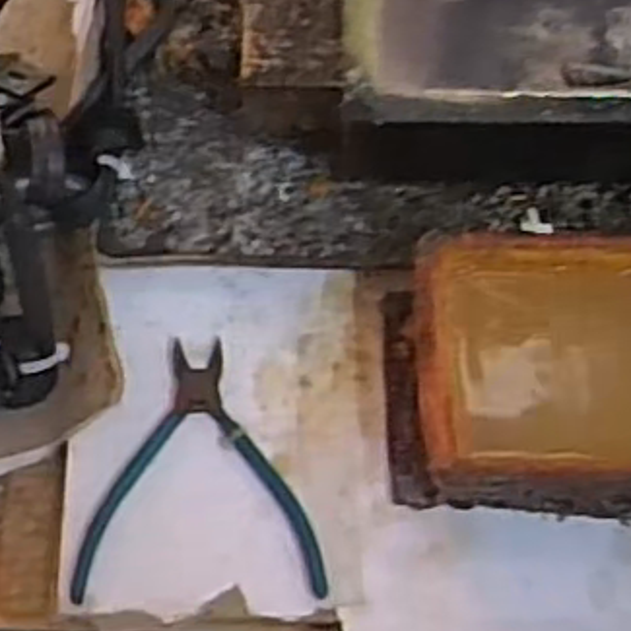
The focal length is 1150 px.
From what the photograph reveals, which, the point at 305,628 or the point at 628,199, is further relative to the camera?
the point at 628,199

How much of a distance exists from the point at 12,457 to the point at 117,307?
101mm

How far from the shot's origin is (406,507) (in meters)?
0.62

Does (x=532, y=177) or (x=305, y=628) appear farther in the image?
(x=532, y=177)

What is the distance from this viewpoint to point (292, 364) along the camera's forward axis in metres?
0.66

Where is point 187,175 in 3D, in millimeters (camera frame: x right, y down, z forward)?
(-79, -86, 700)

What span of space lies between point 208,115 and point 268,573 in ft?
0.93

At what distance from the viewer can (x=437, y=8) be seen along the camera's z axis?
650 millimetres

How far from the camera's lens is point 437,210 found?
27.19 inches

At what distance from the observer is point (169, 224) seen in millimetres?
690

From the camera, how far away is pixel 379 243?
2.223 feet

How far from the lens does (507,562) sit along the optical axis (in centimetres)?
61.3

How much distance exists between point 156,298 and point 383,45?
0.20m

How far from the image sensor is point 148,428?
63.2cm

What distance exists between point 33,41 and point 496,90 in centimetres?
31.6

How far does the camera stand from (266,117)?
2.165ft

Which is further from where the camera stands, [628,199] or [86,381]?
[628,199]

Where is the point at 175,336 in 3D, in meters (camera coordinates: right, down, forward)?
(-0.079, 0.011, 0.656)

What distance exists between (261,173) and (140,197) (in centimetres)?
7.4

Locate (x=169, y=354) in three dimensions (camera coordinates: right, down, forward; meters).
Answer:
(-0.082, 0.021, 0.651)

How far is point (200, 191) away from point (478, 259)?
0.18m
